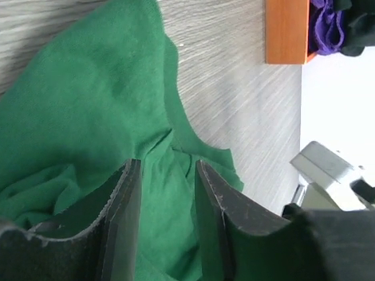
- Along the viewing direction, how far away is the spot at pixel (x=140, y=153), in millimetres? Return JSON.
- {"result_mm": 184}
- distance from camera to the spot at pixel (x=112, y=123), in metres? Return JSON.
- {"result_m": 0.160}
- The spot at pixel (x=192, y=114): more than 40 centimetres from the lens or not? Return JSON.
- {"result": false}
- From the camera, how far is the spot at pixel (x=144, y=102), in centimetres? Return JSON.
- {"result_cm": 17.5}
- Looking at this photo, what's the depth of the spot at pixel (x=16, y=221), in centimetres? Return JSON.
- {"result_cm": 11.8}
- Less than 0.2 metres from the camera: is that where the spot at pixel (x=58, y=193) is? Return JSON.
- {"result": true}
